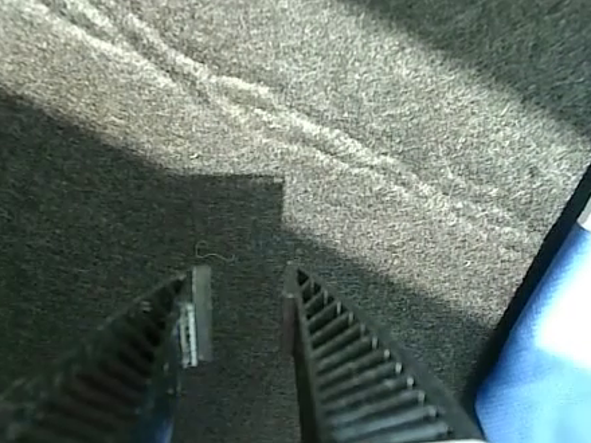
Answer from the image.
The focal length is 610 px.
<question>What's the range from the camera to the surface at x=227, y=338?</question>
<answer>21.4 centimetres.</answer>
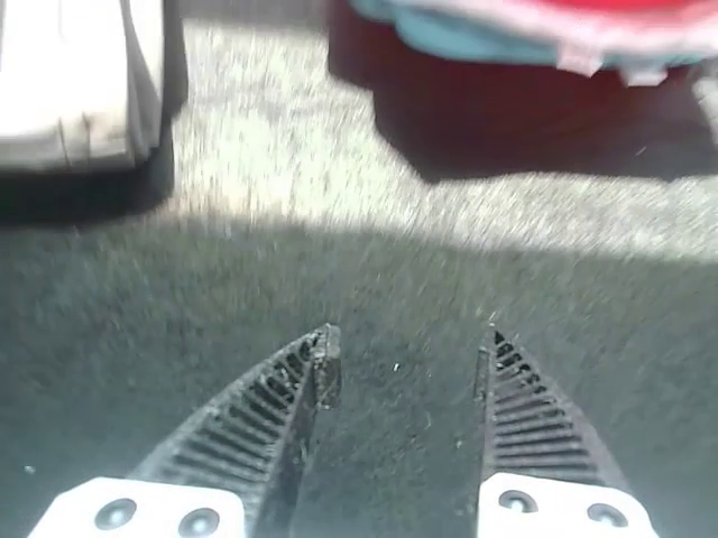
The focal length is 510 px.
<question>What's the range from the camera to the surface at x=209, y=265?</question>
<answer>17.8 centimetres.</answer>
